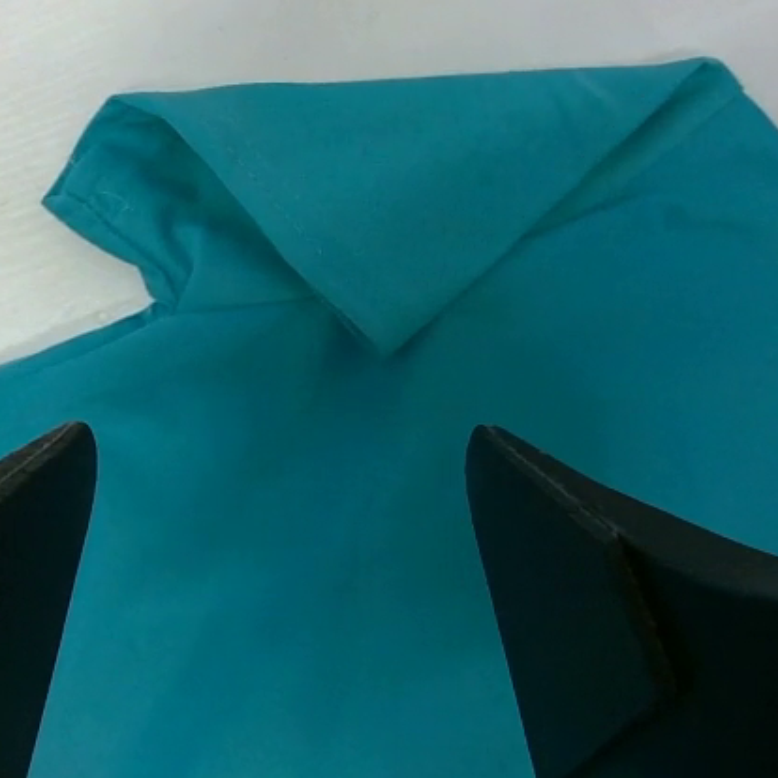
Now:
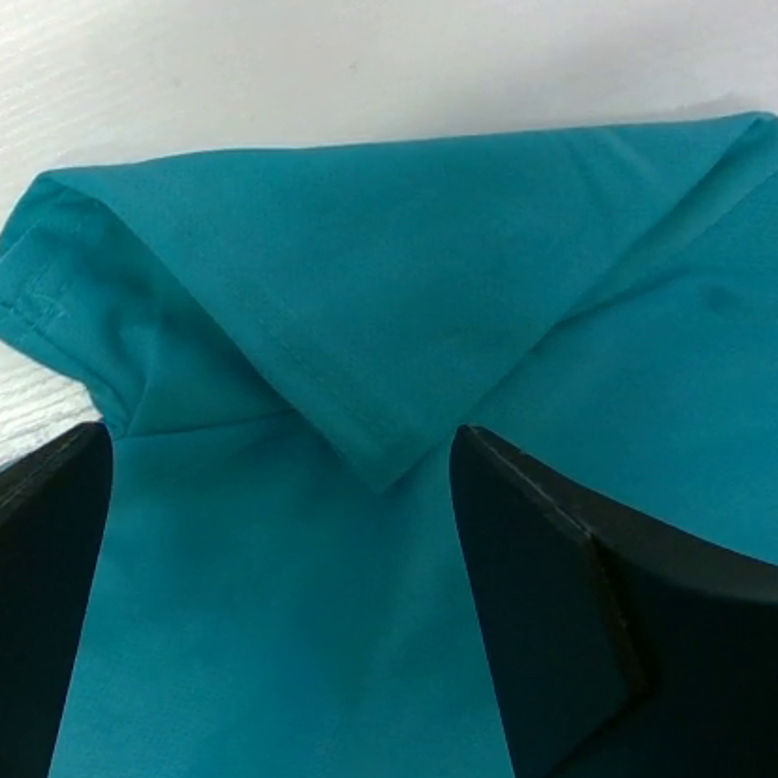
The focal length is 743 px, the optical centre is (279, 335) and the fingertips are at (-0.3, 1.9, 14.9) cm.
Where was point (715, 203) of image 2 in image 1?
[668, 134]
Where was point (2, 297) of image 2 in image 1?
[77, 194]
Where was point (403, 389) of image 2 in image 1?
[404, 279]
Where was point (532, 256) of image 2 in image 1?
[514, 172]
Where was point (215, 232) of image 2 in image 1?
[253, 147]
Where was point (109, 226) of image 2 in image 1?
[166, 141]
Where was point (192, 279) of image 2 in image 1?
[234, 183]
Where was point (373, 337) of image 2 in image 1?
[381, 236]
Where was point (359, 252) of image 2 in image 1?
[372, 167]
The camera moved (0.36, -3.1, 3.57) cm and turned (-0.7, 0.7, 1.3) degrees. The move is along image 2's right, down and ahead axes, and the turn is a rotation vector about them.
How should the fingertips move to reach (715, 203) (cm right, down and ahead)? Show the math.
Same point in image 1: (668, 134)
Lens distortion: small
With the camera's turn undone = (668, 134) rotated by (0.7, -0.7, -1.3) degrees = (653, 117)
Disparity in y = 117 - 203 = -86 px
Pixels from centre = 117 - 335 = -218 px
Depth = (focal length · move down - pixels from centre · move ahead) / disparity = (743 · (-3.1) - (-218) · 3.57) / (-86) = (-2303.3 - (-778.26)) / (-86) = -1525.04 / (-86) = 17.7 cm
Right of the camera = (x - centre x) · depth / focal length = (715 - 279) · 17.7 / 743 = 10.4 cm
Down from the camera = (y - centre y) · depth / focal length = (203 - 335) · 17.7 / 743 = -3.1 cm
From the fingertips = (right, down, depth) - fingertips = (10.4, -3.1, 17.7) - (-0.3, 1.9, 14.9) = (10.7, -5.0, 2.8) cm
If I closed now, would that point be between the fingertips? no
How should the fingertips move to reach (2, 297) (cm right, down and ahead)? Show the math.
Same point in image 1: (77, 194)
Lens distortion: small
With the camera's turn undone = (77, 194) rotated by (0.7, -0.7, -1.3) degrees = (63, 189)
Disparity in y = 189 - 297 = -108 px
Pixels from centre = 189 - 335 = -146 px
Depth = (focal length · move down - pixels from centre · move ahead) / disparity = (743 · (-3.1) - (-146) · 3.57) / (-108) = (-2303.3 - (-521.22)) / (-108) = -1782.08 / (-108) = 16.5 cm
Right of the camera = (x - centre x) · depth / focal length = (2 - 279) · 16.5 / 743 = -6.2 cm
Down from the camera = (y - centre y) · depth / focal length = (297 - 335) · 16.5 / 743 = -0.8 cm
From the fingertips = (right, down, depth) - fingertips = (-6.2, -0.8, 16.5) - (-0.3, 1.9, 14.9) = (-5.9, -2.7, 1.6) cm
If I closed now, would that point be between the fingertips? no
